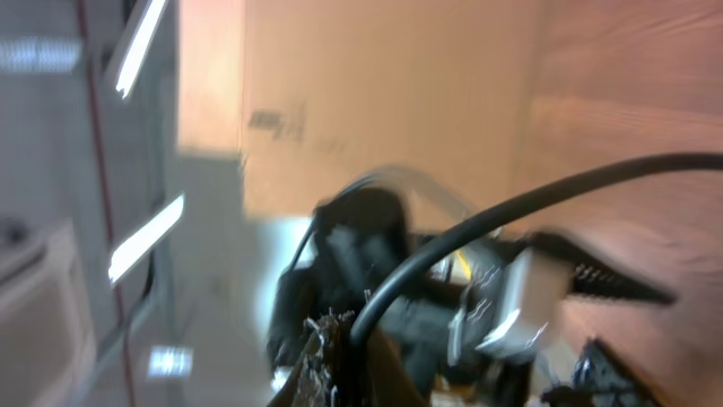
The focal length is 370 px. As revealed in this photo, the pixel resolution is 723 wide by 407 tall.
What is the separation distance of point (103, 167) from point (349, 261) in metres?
3.937

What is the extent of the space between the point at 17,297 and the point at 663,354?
7.950 feet

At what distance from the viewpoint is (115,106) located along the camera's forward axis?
3.298m

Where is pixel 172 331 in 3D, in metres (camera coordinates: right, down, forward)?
(-1.998, 1.396, 3.908)

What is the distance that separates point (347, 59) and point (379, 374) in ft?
2.799

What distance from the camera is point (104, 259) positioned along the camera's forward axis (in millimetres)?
2588

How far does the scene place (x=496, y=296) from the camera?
189 millimetres

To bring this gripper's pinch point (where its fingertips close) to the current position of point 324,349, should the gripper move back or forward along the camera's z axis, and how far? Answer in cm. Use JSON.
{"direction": "back", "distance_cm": 2.3}

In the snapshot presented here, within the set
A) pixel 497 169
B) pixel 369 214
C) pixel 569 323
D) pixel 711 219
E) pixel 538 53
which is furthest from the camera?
pixel 497 169

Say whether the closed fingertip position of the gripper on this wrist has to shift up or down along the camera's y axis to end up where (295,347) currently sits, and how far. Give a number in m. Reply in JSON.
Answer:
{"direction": "down", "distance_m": 0.073}

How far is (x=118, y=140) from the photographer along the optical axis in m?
3.368

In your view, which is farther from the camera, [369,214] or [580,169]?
[580,169]

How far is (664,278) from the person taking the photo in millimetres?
480

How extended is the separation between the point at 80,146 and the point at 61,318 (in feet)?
5.726

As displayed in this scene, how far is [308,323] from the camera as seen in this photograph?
278 mm

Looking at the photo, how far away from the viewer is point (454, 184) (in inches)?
36.51

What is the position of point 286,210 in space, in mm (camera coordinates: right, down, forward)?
(-184, 23, 936)

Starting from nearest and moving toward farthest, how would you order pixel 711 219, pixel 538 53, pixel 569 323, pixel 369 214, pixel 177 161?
pixel 369 214 → pixel 711 219 → pixel 569 323 → pixel 538 53 → pixel 177 161

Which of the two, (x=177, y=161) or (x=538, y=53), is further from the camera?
(x=177, y=161)

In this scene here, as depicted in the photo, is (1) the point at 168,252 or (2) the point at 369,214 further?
(1) the point at 168,252

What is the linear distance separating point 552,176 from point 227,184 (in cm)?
330.2

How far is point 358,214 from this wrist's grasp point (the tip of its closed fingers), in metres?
0.154

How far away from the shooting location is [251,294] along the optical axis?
383.6 centimetres

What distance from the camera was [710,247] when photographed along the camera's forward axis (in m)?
0.429

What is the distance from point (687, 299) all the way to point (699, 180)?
147 mm

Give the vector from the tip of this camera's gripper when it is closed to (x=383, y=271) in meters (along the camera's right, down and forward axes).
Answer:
(0.017, 0.011, 0.144)

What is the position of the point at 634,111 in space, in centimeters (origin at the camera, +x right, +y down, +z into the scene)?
(42.0, -13.7, 55.2)
